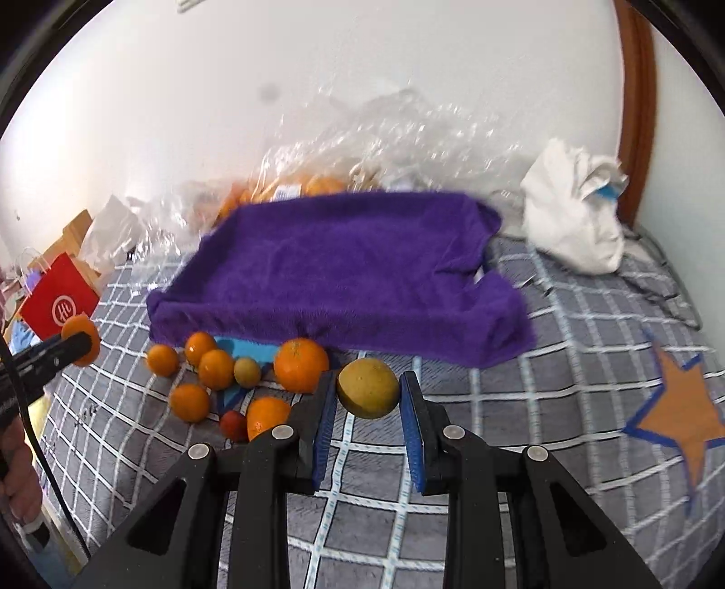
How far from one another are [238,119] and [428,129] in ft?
1.14

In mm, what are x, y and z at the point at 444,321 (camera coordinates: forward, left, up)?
(183, -51, -8)

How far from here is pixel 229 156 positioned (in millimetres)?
444

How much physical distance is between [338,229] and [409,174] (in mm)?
130

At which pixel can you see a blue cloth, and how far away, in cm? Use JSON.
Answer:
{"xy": [247, 349], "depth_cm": 22.7}

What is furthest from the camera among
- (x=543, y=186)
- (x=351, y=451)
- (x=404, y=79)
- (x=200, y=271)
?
(x=404, y=79)

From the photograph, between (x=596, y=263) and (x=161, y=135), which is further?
(x=161, y=135)

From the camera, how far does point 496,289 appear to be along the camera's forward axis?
193 millimetres

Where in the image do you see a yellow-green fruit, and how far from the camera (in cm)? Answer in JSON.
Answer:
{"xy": [368, 393], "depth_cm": 10.2}

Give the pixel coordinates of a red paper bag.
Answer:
(57, 308)

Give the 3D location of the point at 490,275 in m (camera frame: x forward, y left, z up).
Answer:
(0.206, -0.097, 0.026)

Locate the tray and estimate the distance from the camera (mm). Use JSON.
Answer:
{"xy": [335, 277], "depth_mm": 274}

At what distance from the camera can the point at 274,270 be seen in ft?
0.97

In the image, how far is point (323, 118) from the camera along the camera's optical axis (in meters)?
0.37

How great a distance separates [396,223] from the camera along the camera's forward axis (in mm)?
331

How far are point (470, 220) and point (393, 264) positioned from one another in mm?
98

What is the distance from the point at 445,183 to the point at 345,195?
141 mm

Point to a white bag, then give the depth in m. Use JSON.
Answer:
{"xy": [576, 222], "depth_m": 0.211}

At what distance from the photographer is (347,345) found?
21.3 cm

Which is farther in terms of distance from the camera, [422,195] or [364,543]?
[422,195]

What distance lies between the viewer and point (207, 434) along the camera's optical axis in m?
0.17

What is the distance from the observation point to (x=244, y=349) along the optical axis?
0.23 meters
